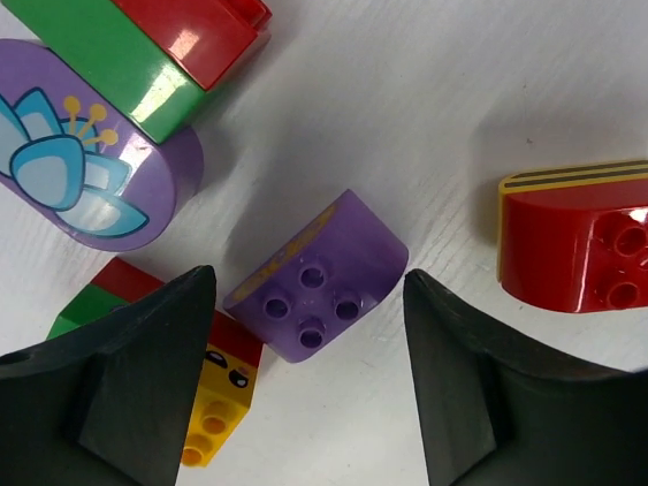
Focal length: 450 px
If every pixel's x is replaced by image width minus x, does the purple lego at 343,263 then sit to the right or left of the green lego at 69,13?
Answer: left
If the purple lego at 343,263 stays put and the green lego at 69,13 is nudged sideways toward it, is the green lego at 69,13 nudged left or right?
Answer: right
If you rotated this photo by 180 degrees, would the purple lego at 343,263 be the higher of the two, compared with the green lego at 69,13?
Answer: yes
